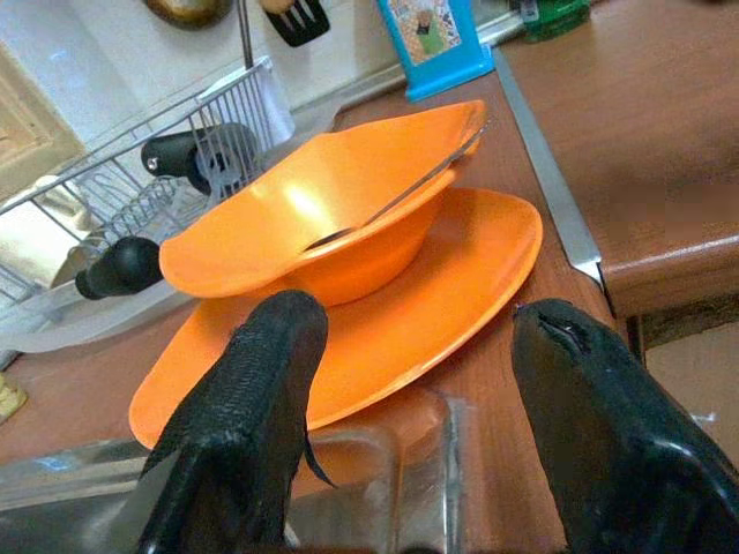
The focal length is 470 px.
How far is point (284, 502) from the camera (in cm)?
7.3
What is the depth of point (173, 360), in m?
0.274
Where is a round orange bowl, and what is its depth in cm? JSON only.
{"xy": [311, 218], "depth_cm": 33.2}
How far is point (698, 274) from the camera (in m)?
0.207
